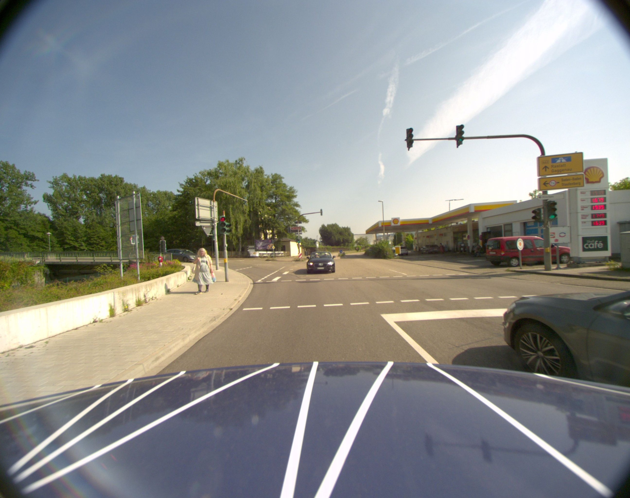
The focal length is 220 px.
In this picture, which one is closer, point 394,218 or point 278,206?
point 394,218

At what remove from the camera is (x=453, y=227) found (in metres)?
33.0

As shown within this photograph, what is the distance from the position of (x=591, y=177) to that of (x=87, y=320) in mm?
18794

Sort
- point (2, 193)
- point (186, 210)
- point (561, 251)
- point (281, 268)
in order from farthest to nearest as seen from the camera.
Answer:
point (2, 193) → point (186, 210) → point (281, 268) → point (561, 251)

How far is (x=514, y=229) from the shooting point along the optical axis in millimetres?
18508

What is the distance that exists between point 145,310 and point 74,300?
1498mm

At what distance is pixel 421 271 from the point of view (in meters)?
13.2

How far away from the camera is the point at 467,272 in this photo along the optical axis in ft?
40.3

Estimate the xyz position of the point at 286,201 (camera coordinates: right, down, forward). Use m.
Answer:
(-5.01, -8.55, 37.78)

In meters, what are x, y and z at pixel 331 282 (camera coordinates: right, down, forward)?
(0.71, 1.44, 10.28)

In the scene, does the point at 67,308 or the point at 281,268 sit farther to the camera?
the point at 281,268

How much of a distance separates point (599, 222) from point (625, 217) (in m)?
6.56

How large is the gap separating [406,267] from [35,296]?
17.2 m

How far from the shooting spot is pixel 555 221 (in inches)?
605

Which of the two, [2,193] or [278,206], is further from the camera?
[2,193]

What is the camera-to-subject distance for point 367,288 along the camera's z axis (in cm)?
852

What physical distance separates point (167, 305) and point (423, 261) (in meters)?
19.4

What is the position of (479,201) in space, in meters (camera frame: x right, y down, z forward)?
(16.27, -4.92, 22.03)

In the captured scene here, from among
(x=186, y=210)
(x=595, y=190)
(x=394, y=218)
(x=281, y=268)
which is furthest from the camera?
(x=186, y=210)

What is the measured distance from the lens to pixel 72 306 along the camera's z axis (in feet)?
14.8

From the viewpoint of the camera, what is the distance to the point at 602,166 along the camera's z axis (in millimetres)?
10186

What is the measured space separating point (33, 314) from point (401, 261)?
2199cm

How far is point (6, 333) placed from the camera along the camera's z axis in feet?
11.2
